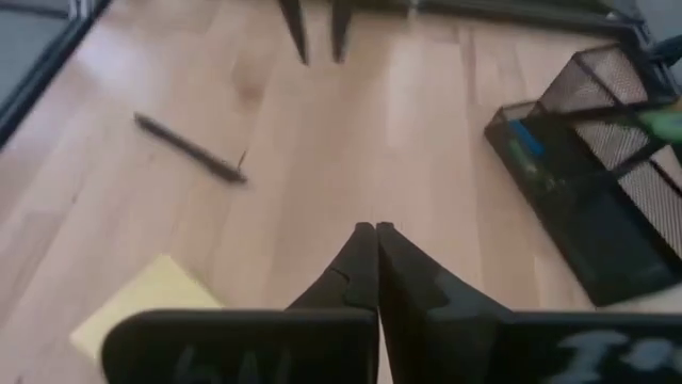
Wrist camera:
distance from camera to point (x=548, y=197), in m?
0.338 meters

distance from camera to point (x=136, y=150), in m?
0.346 meters

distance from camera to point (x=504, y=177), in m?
0.365 meters

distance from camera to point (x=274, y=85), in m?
0.404 meters

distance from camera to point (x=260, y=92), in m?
0.397 meters

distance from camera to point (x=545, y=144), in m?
0.368 meters

